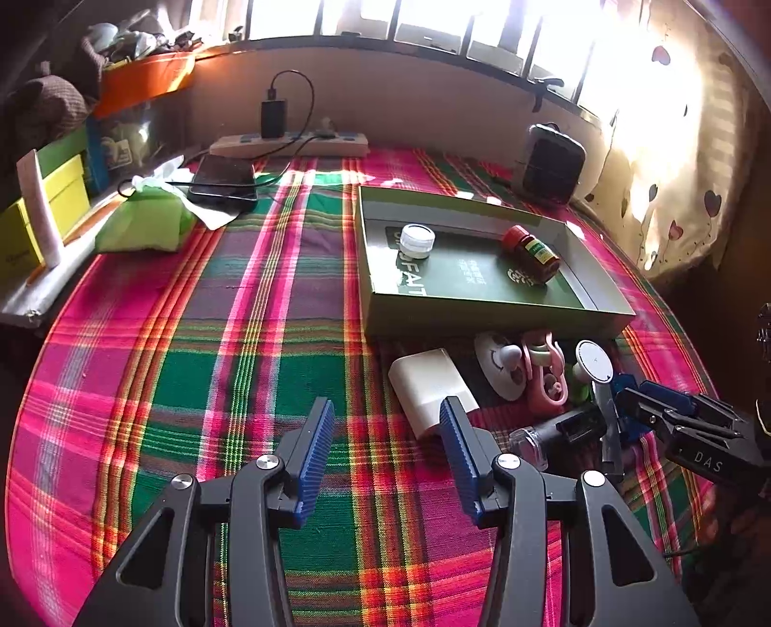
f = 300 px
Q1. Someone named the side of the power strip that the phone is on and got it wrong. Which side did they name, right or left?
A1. Right.

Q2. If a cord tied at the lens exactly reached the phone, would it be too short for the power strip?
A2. Yes.

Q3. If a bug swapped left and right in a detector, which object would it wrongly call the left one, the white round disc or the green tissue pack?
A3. The white round disc.

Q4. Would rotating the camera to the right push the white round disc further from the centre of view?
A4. No.

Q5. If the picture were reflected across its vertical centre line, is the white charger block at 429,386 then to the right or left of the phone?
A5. Left.

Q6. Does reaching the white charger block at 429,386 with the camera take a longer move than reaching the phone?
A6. No.

